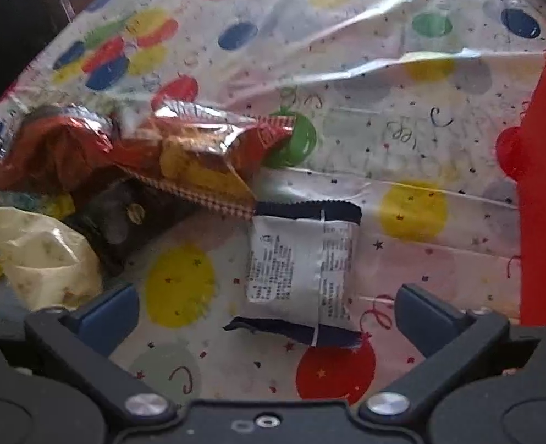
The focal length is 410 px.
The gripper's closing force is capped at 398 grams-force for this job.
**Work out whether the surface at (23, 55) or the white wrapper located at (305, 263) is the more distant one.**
The surface at (23, 55)

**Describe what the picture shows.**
A gripper faces several shiny packets lying on a white covering with colourful dots, with a red object at the right edge.

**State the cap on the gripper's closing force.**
The closing force is capped at 398 grams-force.

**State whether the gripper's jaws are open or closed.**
Open

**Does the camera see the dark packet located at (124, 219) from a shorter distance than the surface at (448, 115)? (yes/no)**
Yes

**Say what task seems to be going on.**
The gripper seems to be about to pick up a wrapped packet.

